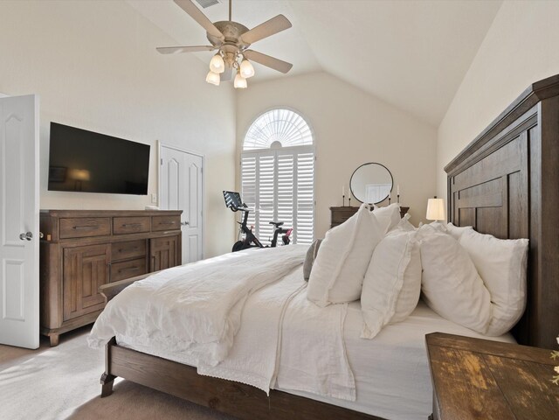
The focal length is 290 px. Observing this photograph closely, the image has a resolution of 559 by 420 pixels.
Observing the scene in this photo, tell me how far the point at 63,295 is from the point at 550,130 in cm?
332

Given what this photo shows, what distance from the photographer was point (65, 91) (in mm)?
2949

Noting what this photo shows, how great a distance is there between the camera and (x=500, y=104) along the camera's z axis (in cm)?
178

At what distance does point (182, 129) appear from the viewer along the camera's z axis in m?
4.55

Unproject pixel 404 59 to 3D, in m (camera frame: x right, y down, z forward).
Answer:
(1.28, -1.53, 2.97)

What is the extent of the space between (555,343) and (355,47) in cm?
335

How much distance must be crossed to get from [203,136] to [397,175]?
3.31 metres

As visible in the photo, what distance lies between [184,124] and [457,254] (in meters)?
4.30

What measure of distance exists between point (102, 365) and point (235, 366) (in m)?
1.42

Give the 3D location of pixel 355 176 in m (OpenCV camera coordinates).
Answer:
(1.31, -0.57, 4.98)

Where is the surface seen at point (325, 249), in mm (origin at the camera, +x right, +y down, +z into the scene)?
(238, 206, 1510)

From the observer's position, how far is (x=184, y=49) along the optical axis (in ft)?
8.86

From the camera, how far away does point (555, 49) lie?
1190mm

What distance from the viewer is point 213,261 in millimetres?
2398

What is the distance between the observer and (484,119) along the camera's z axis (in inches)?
83.2

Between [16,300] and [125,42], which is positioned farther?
[125,42]

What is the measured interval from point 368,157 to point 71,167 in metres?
4.13

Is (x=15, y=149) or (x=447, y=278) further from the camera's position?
(x=15, y=149)

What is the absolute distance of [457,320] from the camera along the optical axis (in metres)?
1.22

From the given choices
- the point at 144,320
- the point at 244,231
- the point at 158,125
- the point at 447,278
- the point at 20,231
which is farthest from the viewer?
the point at 244,231

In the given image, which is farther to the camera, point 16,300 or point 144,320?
point 16,300

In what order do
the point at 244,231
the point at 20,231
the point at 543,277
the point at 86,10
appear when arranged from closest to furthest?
1. the point at 543,277
2. the point at 20,231
3. the point at 86,10
4. the point at 244,231

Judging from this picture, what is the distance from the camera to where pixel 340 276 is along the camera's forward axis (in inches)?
56.0
